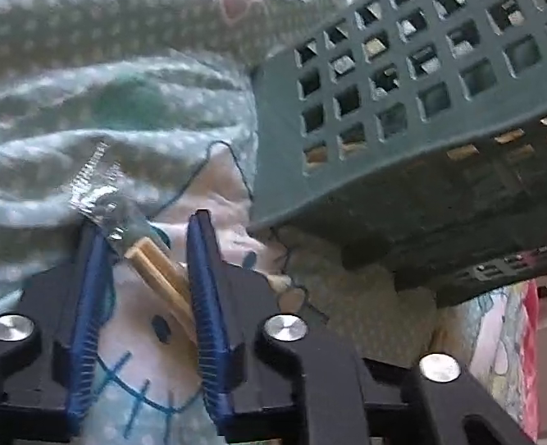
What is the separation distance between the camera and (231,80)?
171 millimetres

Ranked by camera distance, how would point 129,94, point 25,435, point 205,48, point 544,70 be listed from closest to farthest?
point 25,435
point 544,70
point 129,94
point 205,48

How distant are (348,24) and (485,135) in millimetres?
70

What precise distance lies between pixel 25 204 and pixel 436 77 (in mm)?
111

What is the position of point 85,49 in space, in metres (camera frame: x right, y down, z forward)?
(-0.049, -0.045, 0.120)

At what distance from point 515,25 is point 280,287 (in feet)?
0.33

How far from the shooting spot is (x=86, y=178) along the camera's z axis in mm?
113

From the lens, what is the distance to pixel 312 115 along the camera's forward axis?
0.17 meters

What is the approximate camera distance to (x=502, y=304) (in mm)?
363

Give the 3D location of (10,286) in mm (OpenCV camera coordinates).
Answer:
(-52, 15, 92)

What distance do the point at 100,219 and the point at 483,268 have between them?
0.20 meters

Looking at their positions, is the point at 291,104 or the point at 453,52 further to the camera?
the point at 291,104

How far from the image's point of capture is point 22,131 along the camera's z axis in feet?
0.34

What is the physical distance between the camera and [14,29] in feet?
0.33

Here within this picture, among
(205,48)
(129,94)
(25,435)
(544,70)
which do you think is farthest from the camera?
(205,48)

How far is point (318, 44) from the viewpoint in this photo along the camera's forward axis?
6.72 inches

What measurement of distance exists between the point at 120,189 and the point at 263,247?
5.5 centimetres

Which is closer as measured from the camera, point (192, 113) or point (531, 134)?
point (531, 134)

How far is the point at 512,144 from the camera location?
126 millimetres

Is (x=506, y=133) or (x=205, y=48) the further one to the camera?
(x=205, y=48)

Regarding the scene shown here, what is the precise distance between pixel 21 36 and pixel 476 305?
0.32 m

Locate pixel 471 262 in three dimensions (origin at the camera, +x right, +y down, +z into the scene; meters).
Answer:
(0.094, 0.022, 0.226)

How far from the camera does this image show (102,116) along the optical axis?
0.399 feet
